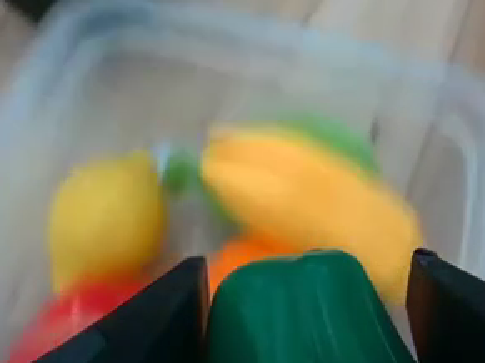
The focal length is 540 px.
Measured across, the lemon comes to four centimetres.
